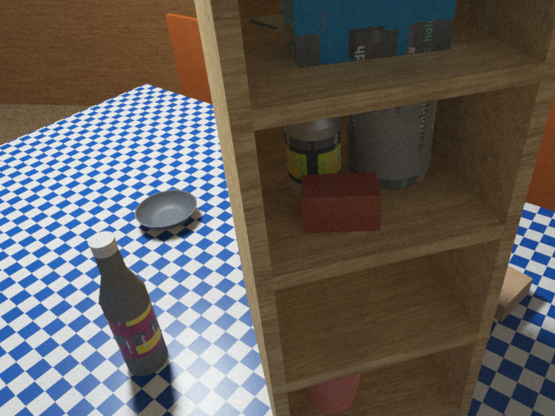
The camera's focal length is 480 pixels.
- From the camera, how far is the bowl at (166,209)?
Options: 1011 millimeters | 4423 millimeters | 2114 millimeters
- 1011 millimeters
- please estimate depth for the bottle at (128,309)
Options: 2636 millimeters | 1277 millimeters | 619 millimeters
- 619 millimeters
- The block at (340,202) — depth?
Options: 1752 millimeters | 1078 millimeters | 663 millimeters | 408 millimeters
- 408 millimeters
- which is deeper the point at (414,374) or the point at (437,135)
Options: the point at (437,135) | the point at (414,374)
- the point at (414,374)
